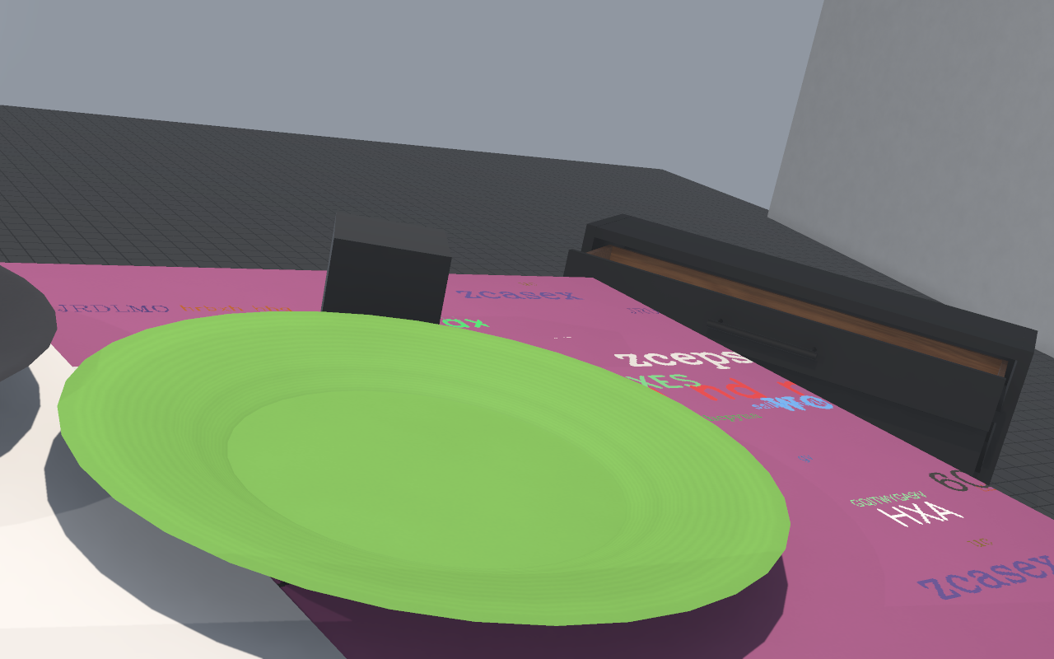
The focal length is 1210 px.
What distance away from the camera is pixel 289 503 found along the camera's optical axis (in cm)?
25.9

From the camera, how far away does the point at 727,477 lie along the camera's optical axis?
302 mm

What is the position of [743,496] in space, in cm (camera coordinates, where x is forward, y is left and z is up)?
(29.1, -5.2, -4.0)

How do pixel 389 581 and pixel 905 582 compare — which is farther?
pixel 905 582

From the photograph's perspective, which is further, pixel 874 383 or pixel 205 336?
pixel 874 383

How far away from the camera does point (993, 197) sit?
4245mm

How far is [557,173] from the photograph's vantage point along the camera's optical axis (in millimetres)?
5523

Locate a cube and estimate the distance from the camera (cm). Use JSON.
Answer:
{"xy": [386, 269], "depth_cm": 36.4}

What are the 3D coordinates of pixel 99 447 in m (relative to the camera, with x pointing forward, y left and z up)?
(0.245, 0.087, -0.024)

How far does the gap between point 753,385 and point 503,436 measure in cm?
13.7

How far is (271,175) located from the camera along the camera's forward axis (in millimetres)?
4202

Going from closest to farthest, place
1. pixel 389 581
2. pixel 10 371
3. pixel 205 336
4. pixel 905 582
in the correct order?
1. pixel 389 581
2. pixel 10 371
3. pixel 905 582
4. pixel 205 336

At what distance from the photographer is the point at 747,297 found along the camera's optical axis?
1.88 m

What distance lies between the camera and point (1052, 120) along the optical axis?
4024mm

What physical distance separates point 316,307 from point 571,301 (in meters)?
0.12

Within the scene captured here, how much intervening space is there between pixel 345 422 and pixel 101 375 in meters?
0.06

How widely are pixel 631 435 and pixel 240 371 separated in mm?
104

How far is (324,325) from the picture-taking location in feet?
1.15
